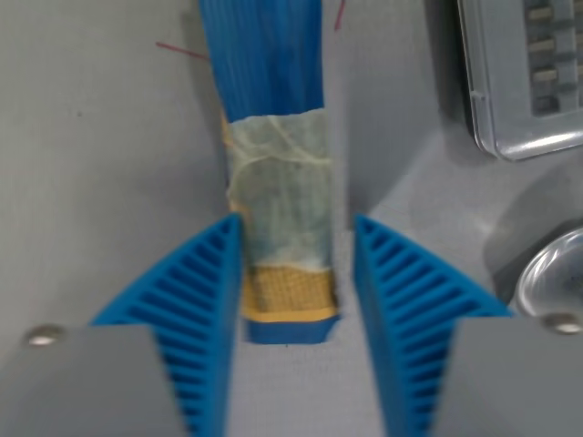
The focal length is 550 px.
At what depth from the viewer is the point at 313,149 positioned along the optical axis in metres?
0.162

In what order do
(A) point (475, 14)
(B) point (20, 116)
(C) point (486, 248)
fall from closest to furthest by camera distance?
(A) point (475, 14), (B) point (20, 116), (C) point (486, 248)

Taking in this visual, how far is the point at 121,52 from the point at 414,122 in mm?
106

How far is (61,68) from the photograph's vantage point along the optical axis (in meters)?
0.192

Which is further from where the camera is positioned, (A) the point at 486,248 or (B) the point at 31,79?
(A) the point at 486,248

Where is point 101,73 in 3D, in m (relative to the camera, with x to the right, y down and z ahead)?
(-0.067, -0.053, 0.193)

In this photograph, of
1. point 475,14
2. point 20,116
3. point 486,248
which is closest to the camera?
point 475,14

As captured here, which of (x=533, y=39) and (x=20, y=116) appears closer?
(x=533, y=39)

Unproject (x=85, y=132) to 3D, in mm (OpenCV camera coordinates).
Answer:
(-76, -33, 201)

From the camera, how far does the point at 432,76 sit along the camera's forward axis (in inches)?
7.67

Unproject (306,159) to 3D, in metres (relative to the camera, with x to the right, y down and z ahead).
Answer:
(0.004, -0.019, 0.163)

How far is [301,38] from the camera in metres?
0.151

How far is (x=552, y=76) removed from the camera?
0.181 meters

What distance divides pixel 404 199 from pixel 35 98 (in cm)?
13.9

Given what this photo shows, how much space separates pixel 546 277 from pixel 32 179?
0.195 meters

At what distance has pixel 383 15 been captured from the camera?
0.613ft

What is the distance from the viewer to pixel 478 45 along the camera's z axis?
6.96 inches

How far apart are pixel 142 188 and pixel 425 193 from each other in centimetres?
10.8

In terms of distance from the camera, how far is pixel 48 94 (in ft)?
0.642

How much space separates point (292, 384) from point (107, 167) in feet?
0.401

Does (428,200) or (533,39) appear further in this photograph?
(428,200)

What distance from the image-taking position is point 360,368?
0.797 ft

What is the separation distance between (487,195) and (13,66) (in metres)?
0.178
